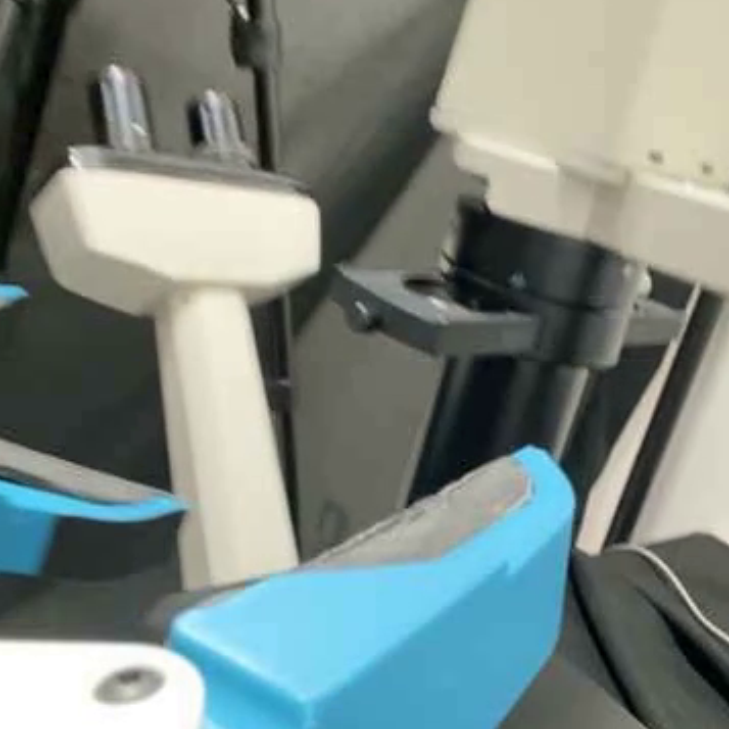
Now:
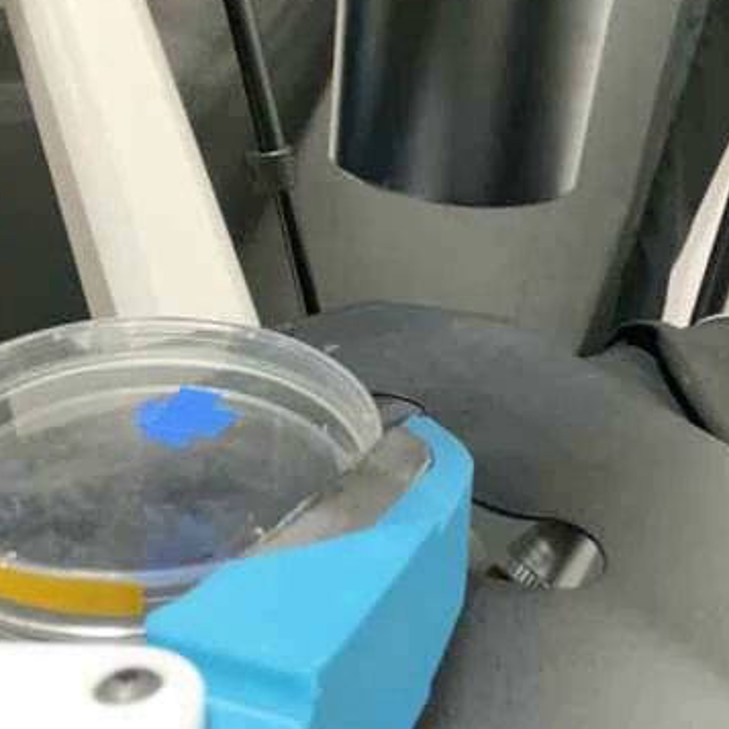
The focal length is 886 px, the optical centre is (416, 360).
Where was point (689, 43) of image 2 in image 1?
hidden
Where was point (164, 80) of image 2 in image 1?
[256, 385]
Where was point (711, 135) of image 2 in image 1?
[631, 389]
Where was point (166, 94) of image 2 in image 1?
[256, 395]
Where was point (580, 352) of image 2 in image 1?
hidden
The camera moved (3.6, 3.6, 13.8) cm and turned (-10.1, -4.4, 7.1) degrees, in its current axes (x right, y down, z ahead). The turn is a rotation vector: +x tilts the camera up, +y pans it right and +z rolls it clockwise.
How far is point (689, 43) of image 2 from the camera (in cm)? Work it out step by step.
In image 1: hidden, so can't triangulate
Estimated depth: about 83.0 cm
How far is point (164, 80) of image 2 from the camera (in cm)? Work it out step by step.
In image 1: (256, 385)
Lens distortion: small
With the camera's turn undone = (256, 385) rotated by (10.1, 4.4, -7.1) degrees = (319, 244)
Shift in y = 244 - 80 = 164 px
Pixels from centre = 244 - 360 = -116 px
Depth = (focal length * move down - pixels from centre * move ahead) / shift = (886 * 3.6 - (-116) * 13.8) / 164 = (3189.6 - (-1600.8)) / 164 = 4790.4 / 164 = 29.2 cm
